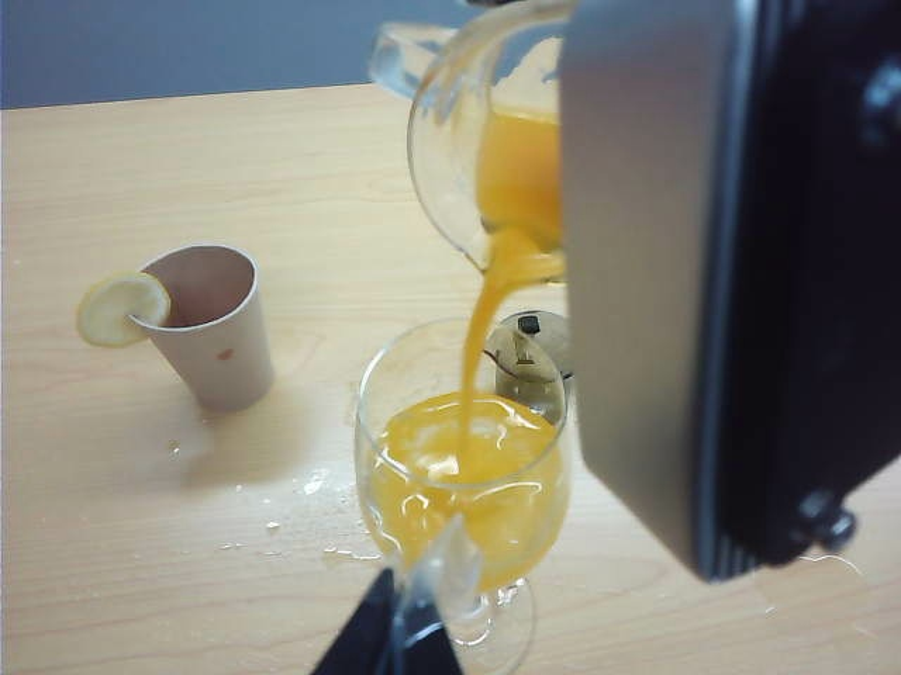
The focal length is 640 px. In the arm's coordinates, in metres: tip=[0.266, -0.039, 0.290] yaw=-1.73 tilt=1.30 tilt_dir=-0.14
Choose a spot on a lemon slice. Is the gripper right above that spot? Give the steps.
Lemon slice: pixel (127, 294)
Where the gripper would land: below the image
Offset right in the image ≈ -0.189 m
Offset up in the image ≈ 0.229 m
Image right, in the arm's axes = (cos(yaw), sin(yaw)) = (cos(-1.73), sin(-1.73)) = (-0.159, -0.987)
Image up, in the arm's axes = (-sin(yaw), cos(yaw)) = (0.987, -0.159)
Move = offset right × image right + offset up × image up = -0.189 × (-0.159, -0.987) + 0.229 × (0.987, -0.159) = (0.256, 0.150) m
New position = tip + move = (0.266, -0.039) + (0.256, 0.150) = (0.522, 0.111) m
Distance to move = √(0.256² + 0.150²) = 0.297 m
Lined up (within 0.02 m)? 0.297 ≥ 0.02, so no
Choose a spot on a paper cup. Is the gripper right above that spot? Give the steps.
Paper cup: pixel (214, 343)
Where the gripper would land: below the image
Offset right in the image ≈ -0.148 m
Offset up in the image ≈ 0.221 m
Image right, in the arm's axes = (cos(yaw), sin(yaw)) = (cos(-1.73), sin(-1.73)) = (-0.159, -0.987)
Image up, in the arm's axes = (-sin(yaw), cos(yaw)) = (0.987, -0.159)
Move = offset right × image right + offset up × image up = -0.148 × (-0.159, -0.987) + 0.221 × (0.987, -0.159) = (0.242, 0.111) m
New position = tip + move = (0.266, -0.039) + (0.242, 0.111) = (0.508, 0.072) m
Distance to move = √(0.242² + 0.111²) = 0.266 m
Lined up (within 0.02 m)? 0.266 ≥ 0.02, so no
